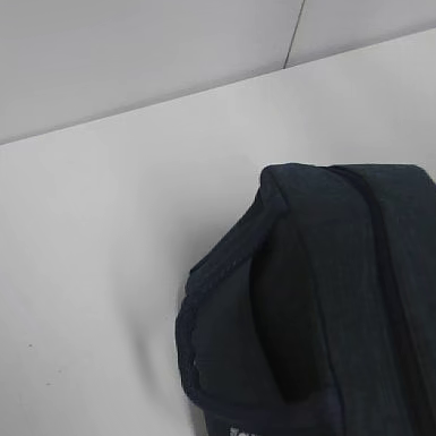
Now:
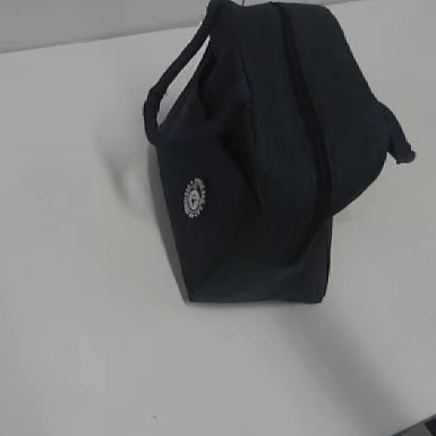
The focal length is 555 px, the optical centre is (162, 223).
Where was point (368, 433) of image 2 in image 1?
out of view
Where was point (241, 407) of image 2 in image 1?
out of view
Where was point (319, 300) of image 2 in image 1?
out of view
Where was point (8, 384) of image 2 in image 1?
out of view
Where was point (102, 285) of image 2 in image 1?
out of view
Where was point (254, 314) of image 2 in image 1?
out of view
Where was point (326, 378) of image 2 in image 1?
out of view
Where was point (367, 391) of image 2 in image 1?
out of view
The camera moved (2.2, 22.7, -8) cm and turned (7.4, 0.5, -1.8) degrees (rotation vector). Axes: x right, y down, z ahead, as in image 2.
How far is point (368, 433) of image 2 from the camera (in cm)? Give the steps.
Same point in image 1: out of view, so can't triangulate
Depth ≈ 39.1 cm
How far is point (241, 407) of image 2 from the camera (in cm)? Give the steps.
Same point in image 1: out of view, so can't triangulate
Depth ≈ 39.4 cm
